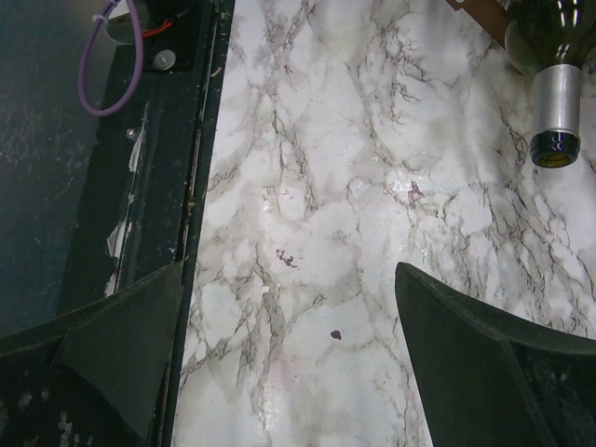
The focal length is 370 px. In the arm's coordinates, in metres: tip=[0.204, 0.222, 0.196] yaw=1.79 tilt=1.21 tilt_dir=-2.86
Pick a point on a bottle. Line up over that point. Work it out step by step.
Bottle: pixel (551, 33)
Spot straight below the gripper: (327, 316)
Error right in the picture ≈ 0.179 m
Error up in the picture ≈ 0.188 m
Picture right, in the arm's axes = (cos(yaw), sin(yaw)) = (cos(1.79), sin(1.79)) = (-0.217, 0.976)
Picture up, in the arm's axes = (-sin(yaw), cos(yaw)) = (-0.976, -0.217)
Move = error right · picture right + error up · picture up = 0.179 · (-0.217, 0.976) + 0.188 · (-0.976, -0.217) = (-0.222, 0.134) m
Target = tip + move = (0.204, 0.222) + (-0.222, 0.134) = (-0.018, 0.356) m
Length of the move = √((-0.222)² + 0.134²) = 0.259 m
Lined up before moving (within 0.02 m)? 0.259 ≥ 0.02, so no
